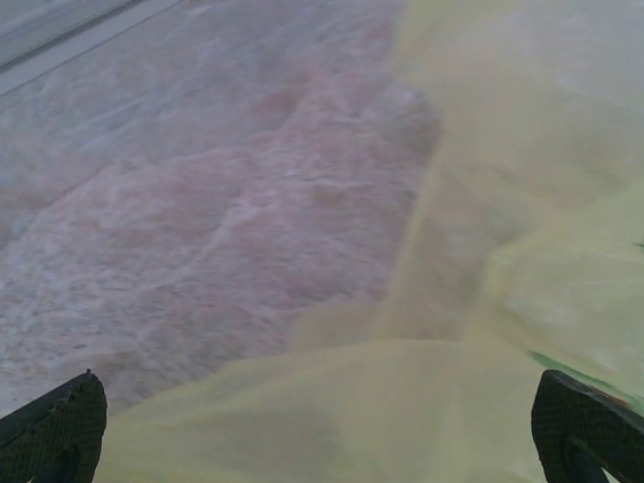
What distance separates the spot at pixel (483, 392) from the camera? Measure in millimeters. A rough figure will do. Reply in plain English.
I'd estimate 180 millimetres.
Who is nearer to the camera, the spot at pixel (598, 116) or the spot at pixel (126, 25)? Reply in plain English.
The spot at pixel (126, 25), by the look of it.
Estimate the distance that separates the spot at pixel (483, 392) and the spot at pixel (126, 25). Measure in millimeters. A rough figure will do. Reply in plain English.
Close to 214 millimetres.
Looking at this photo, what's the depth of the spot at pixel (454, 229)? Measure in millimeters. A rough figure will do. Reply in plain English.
Somewhere near 200 millimetres.
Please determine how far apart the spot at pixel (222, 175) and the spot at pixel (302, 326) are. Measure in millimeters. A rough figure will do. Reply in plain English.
I'd say 68 millimetres.
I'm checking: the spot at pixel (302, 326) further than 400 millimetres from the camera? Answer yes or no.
no
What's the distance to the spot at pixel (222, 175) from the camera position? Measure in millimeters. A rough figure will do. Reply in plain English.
About 179 millimetres.
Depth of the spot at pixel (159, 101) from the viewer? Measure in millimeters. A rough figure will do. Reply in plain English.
I'd say 182 millimetres.
